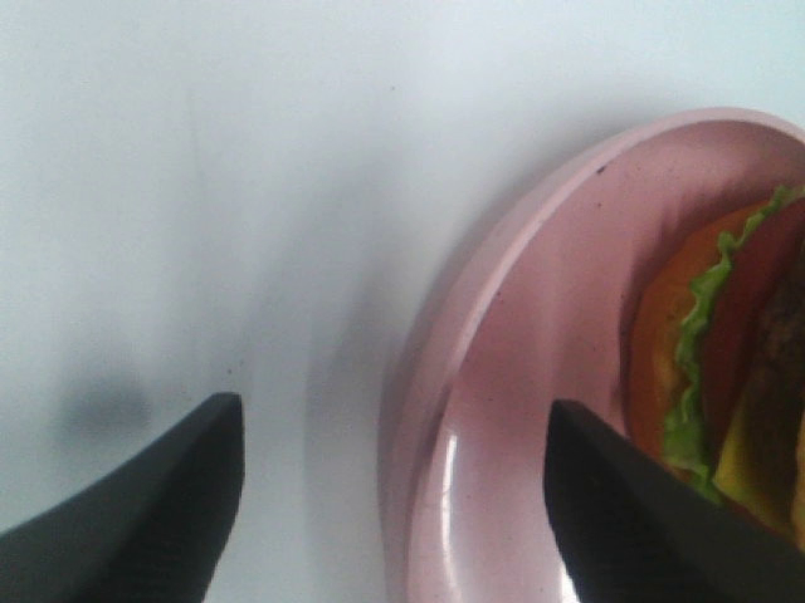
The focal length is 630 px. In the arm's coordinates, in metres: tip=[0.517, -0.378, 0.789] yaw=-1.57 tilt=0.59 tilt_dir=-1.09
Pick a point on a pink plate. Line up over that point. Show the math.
Pink plate: at (530, 329)
Spot straight below the gripper: (337, 403)
Offset right in the image ≈ 0.049 m
Offset up in the image ≈ 0.014 m
Image right, in the arm's axes = (cos(yaw), sin(yaw)) = (cos(-1.57), sin(-1.57)) = (0.001, -1.000)
Image up, in the arm's axes = (-sin(yaw), cos(yaw)) = (1.000, 0.001)
Move = offset right × image right + offset up × image up = 0.049 × (0.001, -1.000) + 0.014 × (1.000, 0.001) = (0.014, -0.049) m
New position = tip + move = (0.517, -0.378) + (0.014, -0.049) = (0.531, -0.427) m
Length of the move = √(0.014² + (-0.049)²) = 0.051 m
Lined up before moving (within 0.02 m)? 0.051 ≥ 0.02, so no
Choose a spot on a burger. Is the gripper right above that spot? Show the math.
Burger: at (717, 346)
Spot straight below the gripper: (337, 403)
Offset right in the image ≈ 0.075 m
Offset up in the image ≈ 0.014 m
Image right, in the arm's axes = (cos(yaw), sin(yaw)) = (cos(-1.57), sin(-1.57)) = (0.001, -1.000)
Image up, in the arm's axes = (-sin(yaw), cos(yaw)) = (1.000, 0.001)
Move = offset right × image right + offset up × image up = 0.075 × (0.001, -1.000) + 0.014 × (1.000, 0.001) = (0.014, -0.075) m
New position = tip + move = (0.517, -0.378) + (0.014, -0.075) = (0.531, -0.453) m
Length of the move = √(0.014² + (-0.075)²) = 0.076 m
Lined up (within 0.02 m)? 0.076 ≥ 0.02, so no
